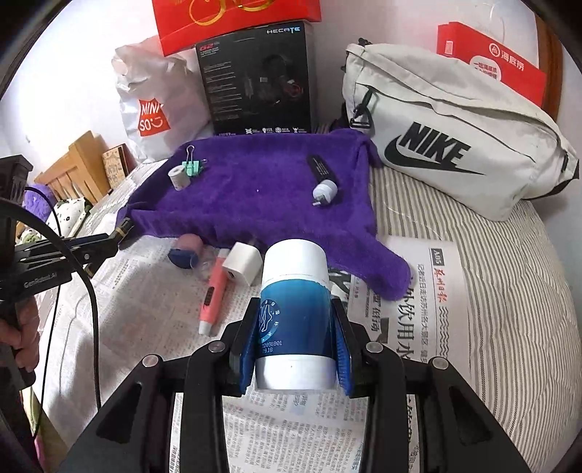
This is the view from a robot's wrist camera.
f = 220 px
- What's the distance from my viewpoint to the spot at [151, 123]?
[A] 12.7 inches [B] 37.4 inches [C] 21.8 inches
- [A] 12.7 inches
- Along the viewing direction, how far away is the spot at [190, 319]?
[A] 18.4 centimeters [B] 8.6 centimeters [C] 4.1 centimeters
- [A] 18.4 centimeters
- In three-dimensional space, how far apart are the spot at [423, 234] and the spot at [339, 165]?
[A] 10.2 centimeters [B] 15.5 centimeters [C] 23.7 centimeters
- [B] 15.5 centimeters
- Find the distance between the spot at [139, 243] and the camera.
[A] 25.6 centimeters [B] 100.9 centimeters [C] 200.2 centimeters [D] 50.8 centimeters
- [A] 25.6 centimeters
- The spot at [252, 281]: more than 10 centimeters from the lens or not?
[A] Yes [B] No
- [A] Yes
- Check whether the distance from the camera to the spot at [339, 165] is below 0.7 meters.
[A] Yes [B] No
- [A] Yes
